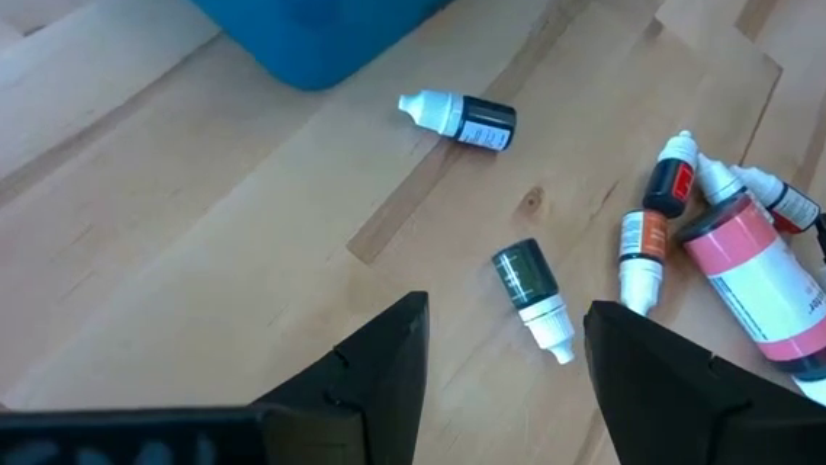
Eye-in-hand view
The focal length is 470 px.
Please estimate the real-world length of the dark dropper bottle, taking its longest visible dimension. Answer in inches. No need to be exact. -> About 2 in.
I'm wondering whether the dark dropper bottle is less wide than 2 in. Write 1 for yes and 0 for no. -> 1
